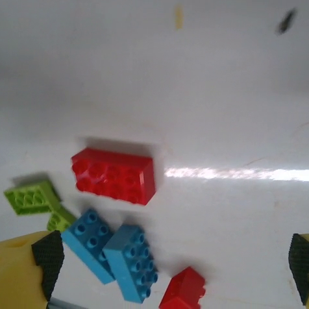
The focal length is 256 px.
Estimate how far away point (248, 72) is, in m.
0.143
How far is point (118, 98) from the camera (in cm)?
18.2
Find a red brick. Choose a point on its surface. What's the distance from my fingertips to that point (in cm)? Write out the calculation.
Where the fingertips would meet: at (176, 244), depth ≈ 9.4 cm
Red brick: at (114, 174), depth ≈ 18.8 cm
Forward = object depth - fingertip depth = 18.8 - 9.4 = 9.4 cm
Right of the fingertips ≈ -4.4 cm
Down from the fingertips ≈ -1.8 cm
Distance = √(forward² + right² + down²) = √(9.4² + (-4.4)² + (-1.8)²) = 10.5 cm
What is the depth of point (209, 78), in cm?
15.2
